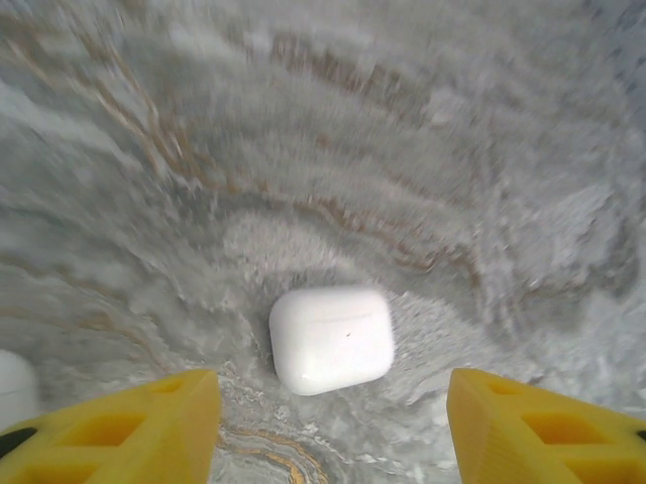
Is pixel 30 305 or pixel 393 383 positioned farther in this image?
pixel 393 383

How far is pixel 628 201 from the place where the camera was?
40.6 cm

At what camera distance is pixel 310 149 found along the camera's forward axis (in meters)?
0.215

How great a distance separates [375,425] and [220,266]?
4.16 inches

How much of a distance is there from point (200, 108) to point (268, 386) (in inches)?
5.20

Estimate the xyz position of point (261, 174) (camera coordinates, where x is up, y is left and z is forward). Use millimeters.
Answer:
(33, 33, 196)

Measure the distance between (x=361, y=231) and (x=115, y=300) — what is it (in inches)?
4.87

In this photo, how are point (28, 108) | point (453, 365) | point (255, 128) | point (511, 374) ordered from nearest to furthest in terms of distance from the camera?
1. point (28, 108)
2. point (255, 128)
3. point (453, 365)
4. point (511, 374)

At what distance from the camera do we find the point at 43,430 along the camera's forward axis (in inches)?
2.52

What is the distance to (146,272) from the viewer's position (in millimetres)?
157

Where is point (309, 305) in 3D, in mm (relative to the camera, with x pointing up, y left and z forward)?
(-26, 8, 167)

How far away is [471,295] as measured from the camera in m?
0.248

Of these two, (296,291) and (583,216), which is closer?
(296,291)

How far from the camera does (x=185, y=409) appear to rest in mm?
72

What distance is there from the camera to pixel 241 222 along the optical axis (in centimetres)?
18.3

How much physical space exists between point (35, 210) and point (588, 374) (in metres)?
0.351

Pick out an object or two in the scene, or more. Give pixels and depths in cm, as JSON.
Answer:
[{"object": "closed white charging case", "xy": [332, 339], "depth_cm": 16.8}, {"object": "marble table", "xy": [424, 151], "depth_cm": 26.2}]

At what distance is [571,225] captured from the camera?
0.334 meters
